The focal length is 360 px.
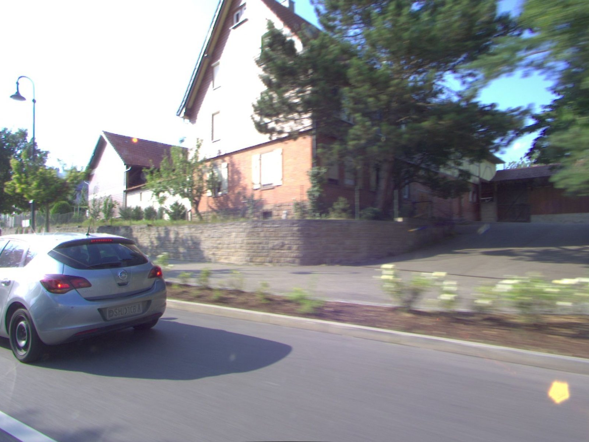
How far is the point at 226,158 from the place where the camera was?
2031cm

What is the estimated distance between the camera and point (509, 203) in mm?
35600

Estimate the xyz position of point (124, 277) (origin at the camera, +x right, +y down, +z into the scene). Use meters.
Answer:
(-2.04, 0.65, 4.28)

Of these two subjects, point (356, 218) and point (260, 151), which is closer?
point (356, 218)

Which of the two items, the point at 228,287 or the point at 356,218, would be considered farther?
the point at 356,218

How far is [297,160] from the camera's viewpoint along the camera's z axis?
16573 millimetres

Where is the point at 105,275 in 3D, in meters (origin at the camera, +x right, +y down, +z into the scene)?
(-2.18, 0.60, 4.09)

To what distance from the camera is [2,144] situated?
17.5m

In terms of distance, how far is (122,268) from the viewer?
431 cm

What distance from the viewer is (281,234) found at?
13.6 metres

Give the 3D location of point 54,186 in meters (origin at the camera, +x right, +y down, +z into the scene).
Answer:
(-8.90, -1.21, 13.20)

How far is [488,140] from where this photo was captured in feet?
40.1

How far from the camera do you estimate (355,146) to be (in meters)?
11.6

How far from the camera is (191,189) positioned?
62.6 feet

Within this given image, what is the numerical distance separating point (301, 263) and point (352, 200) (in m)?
6.10

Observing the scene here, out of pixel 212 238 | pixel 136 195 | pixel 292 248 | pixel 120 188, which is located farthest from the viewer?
pixel 120 188

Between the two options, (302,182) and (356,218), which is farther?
(302,182)

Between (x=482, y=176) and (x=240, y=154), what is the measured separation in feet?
79.1

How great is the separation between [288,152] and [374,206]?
4656 mm

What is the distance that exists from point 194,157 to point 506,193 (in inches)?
1197

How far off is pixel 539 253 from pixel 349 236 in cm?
663

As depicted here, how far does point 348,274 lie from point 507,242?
933cm

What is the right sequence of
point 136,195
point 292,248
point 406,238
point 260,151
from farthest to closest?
1. point 136,195
2. point 260,151
3. point 406,238
4. point 292,248
